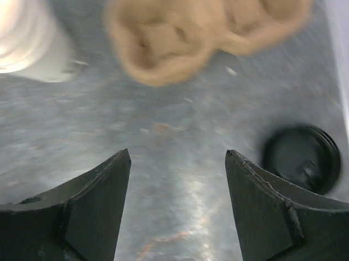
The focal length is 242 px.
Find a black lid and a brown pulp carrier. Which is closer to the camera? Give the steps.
Black lid: at (301, 159), depth ~ 30.4 cm
Brown pulp carrier: at (195, 33), depth ~ 26.6 cm
Comparison: 26.6 < 30.4
Answer: brown pulp carrier
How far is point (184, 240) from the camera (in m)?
0.325
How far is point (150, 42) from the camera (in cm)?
28.9
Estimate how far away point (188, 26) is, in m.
0.272
